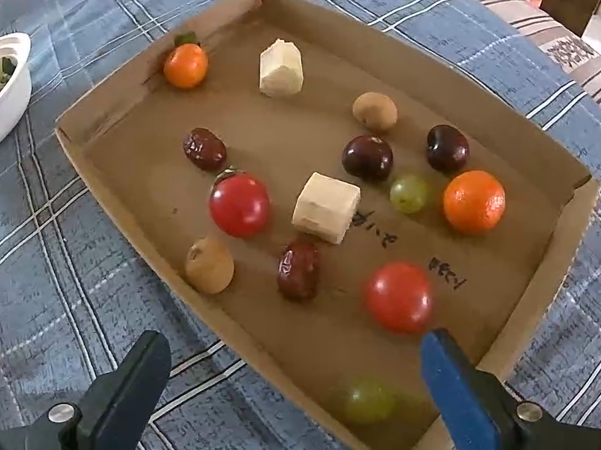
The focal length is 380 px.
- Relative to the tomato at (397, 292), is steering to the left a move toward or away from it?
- away from
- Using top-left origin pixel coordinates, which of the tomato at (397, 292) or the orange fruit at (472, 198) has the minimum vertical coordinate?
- the orange fruit
